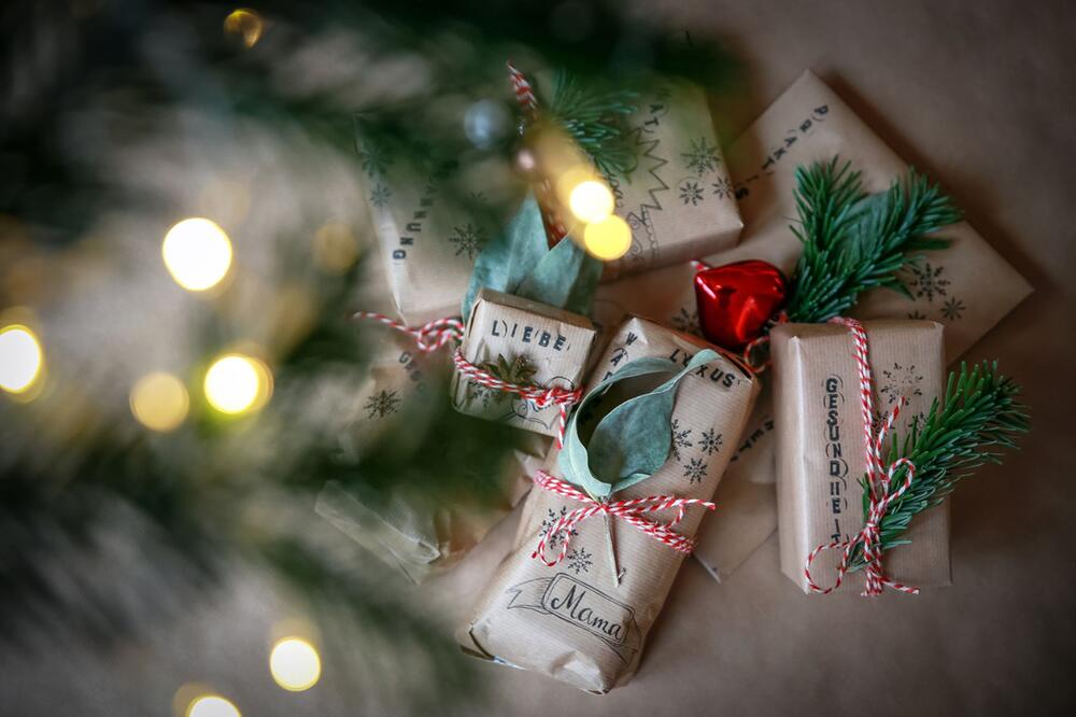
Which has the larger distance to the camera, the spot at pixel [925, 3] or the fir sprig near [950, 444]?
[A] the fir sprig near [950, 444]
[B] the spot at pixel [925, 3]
B
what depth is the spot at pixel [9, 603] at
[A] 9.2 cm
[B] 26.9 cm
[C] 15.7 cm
B
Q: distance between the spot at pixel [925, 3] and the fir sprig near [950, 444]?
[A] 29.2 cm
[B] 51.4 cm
A
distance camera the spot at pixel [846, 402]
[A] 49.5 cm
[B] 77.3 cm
A
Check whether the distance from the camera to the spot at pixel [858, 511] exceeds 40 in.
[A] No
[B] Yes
A
